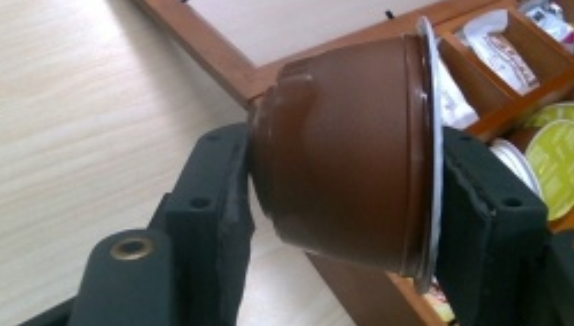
<question>Camera distance of the surface at 200,104 (centimetres)?</question>
<answer>28.7 cm.</answer>
<question>Camera distance of the brown coffee capsule at pixel 340,157 (centimetres)?</question>
<answer>8.6 cm.</answer>
<question>Camera distance of the surface at 432,320 (centimetres)?</question>
<answer>18.2 cm.</answer>
<question>Camera distance of the wooden compartment box at pixel 375,311 (centimetres)?</question>
<answer>20.9 cm.</answer>
<question>Camera distance of the surface at 37,136 (centimetres)?</question>
<answer>25.5 cm.</answer>
<question>Camera distance of the surface at 297,223 (centimetres)?</question>
<answer>9.4 cm.</answer>
<question>Depth to the surface at 90,203, please. In centimetres, please.</question>
<answer>24.0 cm.</answer>
<question>The surface at 120,141 — depth (centimetres)?</question>
<answer>26.3 cm.</answer>
